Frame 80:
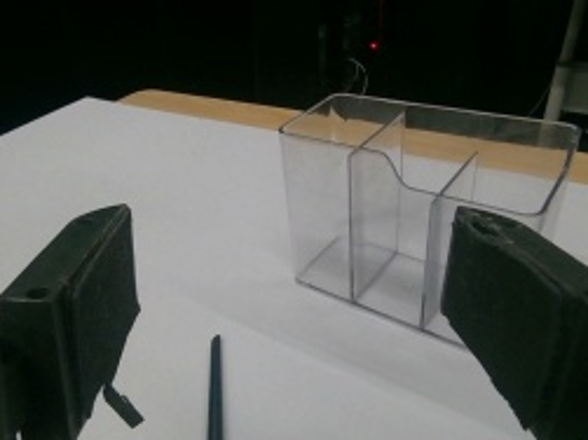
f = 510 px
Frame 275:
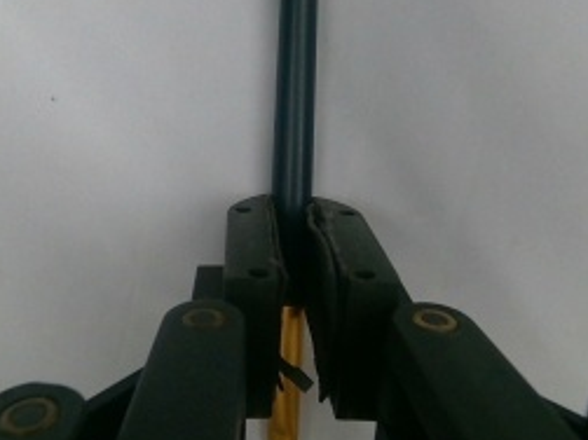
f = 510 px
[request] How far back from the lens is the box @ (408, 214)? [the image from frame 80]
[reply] 23.9 cm
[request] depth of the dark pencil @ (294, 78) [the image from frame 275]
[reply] 10.0 cm
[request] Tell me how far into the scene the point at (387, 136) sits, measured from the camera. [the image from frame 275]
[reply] 10.7 cm
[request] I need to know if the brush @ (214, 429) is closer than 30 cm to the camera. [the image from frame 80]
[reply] yes
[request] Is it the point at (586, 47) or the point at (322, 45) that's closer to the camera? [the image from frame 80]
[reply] the point at (586, 47)
